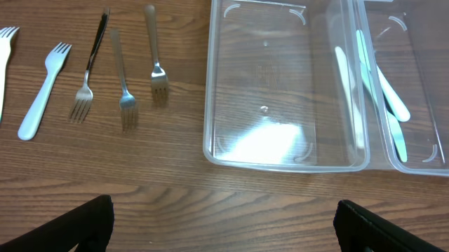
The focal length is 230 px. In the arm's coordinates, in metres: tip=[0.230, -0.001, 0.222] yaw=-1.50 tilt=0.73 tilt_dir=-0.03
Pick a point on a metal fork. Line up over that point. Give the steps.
Metal fork: pixel (128, 104)
Spot straight below the gripper: (208, 194)
Offset right in the picture ≈ -0.123 m
Offset up in the picture ≈ 0.127 m
Picture right, in the arm's axes = (cos(yaw), sin(yaw)) = (cos(-1.50), sin(-1.50)) = (0.071, -0.997)
Picture up, in the arm's axes = (-sin(yaw), cos(yaw)) = (0.997, 0.071)
Move = offset right × picture right + offset up × picture up = -0.123 × (0.071, -0.997) + 0.127 × (0.997, 0.071) = (0.118, 0.132) m
New position = tip + move = (0.230, -0.001) + (0.118, 0.132) = (0.348, 0.131) m
Distance to move = √(0.118² + 0.132²) = 0.177 m
Lined up already (within 0.02 m)? 0.177 ≥ 0.02, so no
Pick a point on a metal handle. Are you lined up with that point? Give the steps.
Metal handle: pixel (150, 10)
Spot straight below the gripper: (208, 194)
Offset right in the picture ≈ -0.108 m
Offset up in the picture ≈ 0.300 m
Picture right, in the arm's axes = (cos(yaw), sin(yaw)) = (cos(-1.50), sin(-1.50)) = (0.071, -0.997)
Picture up, in the arm's axes = (-sin(yaw), cos(yaw)) = (0.997, 0.071)
Move = offset right × picture right + offset up × picture up = -0.108 × (0.071, -0.997) + 0.300 × (0.997, 0.071) = (0.291, 0.129) m
New position = tip + move = (0.230, -0.001) + (0.291, 0.129) = (0.521, 0.128) m
Distance to move = √(0.291² + 0.129²) = 0.318 m
Lined up (within 0.02 m)? 0.318 ≥ 0.02, so no
